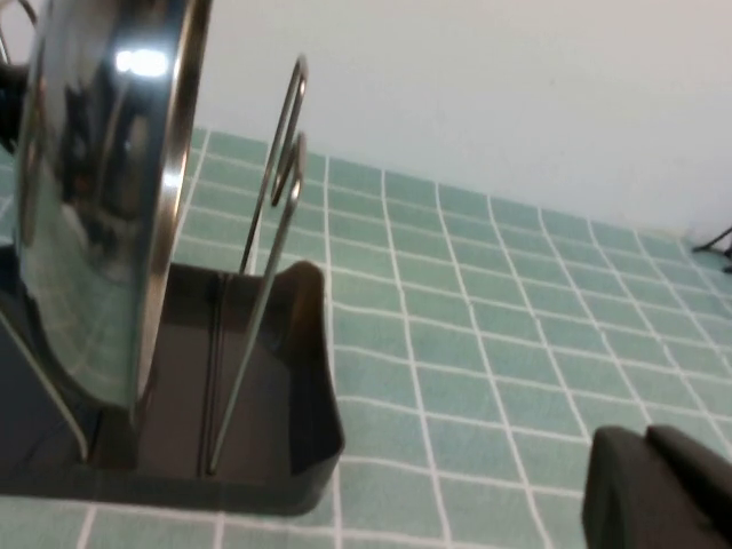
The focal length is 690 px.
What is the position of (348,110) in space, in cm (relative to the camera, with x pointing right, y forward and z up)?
(-1.4, 62.3, 16.1)

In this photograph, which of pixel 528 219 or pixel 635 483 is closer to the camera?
pixel 635 483

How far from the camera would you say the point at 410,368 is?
43.4cm

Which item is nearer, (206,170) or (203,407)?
(203,407)

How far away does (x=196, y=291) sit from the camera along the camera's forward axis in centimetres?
41.0

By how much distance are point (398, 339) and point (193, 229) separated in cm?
16.2

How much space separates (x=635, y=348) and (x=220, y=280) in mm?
335

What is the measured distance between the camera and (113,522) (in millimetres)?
288

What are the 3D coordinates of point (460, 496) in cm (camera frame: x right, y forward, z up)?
(5.0, 36.3, -10.8)

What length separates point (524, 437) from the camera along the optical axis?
41.7 centimetres

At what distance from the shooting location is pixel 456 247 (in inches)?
23.09

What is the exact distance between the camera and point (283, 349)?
402mm

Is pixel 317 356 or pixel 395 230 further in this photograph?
pixel 395 230

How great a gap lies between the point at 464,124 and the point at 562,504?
38.0 cm

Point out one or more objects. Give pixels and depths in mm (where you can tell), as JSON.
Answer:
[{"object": "lid", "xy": [104, 195]}, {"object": "rack", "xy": [287, 400], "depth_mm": 376}]

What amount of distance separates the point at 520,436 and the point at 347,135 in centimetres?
33.9

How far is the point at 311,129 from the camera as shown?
632 mm

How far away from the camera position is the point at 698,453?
10.4 centimetres
